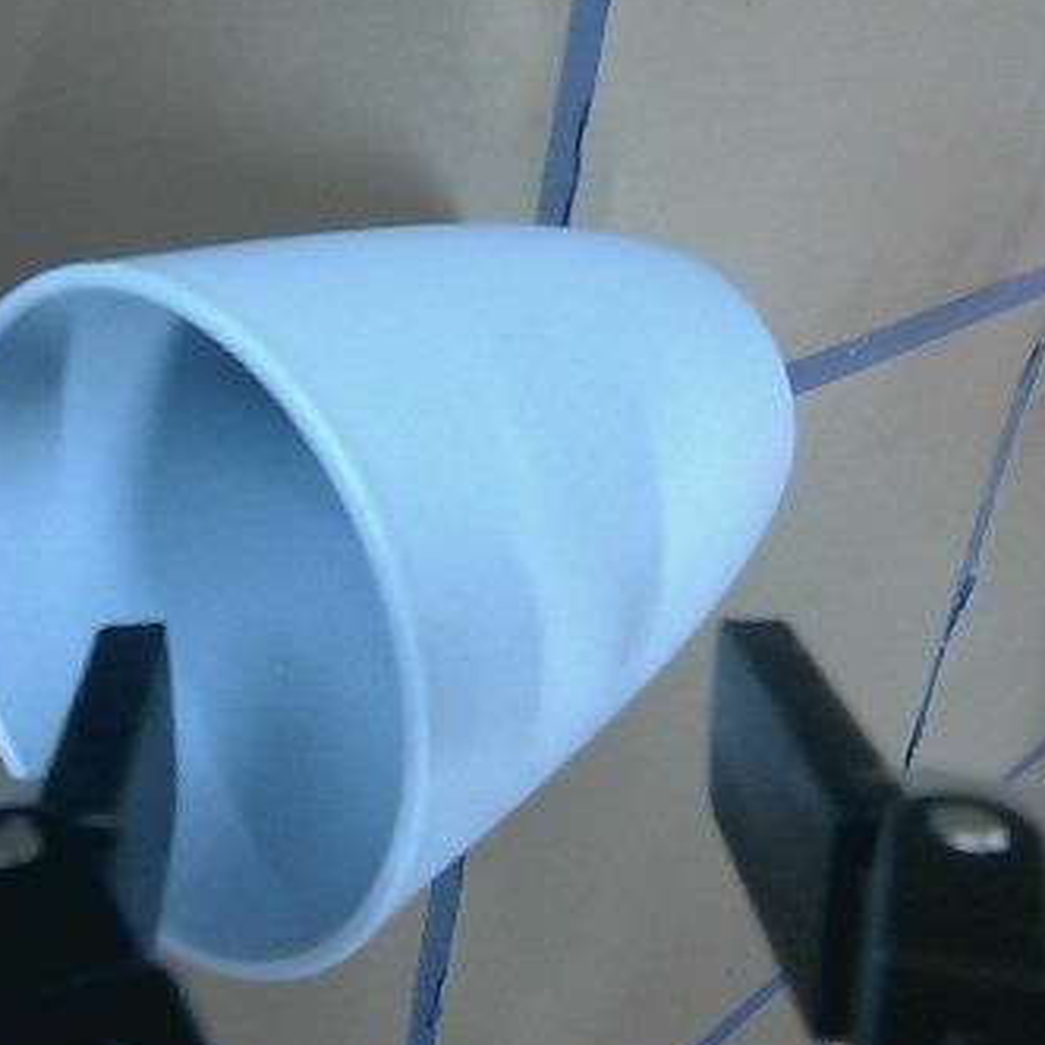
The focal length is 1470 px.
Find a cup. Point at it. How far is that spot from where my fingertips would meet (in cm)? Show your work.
Where the fingertips would meet: pixel (449, 686), depth: about 15.9 cm
Cup: pixel (426, 483), depth: about 14.6 cm
Ahead = object depth - fingertip depth = 14.6 - 15.9 = -1.3 cm
Right of the fingertips: about -0.3 cm
Down from the fingertips: about -2.3 cm
Total distance = sqrt(ahead^2 + right^2 + down^2) = sqrt((-1.3)^2 + (-0.3)^2 + (-2.3)^2) = 2.7 cm
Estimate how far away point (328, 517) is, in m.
0.23
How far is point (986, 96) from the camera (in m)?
0.36
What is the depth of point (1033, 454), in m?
0.48
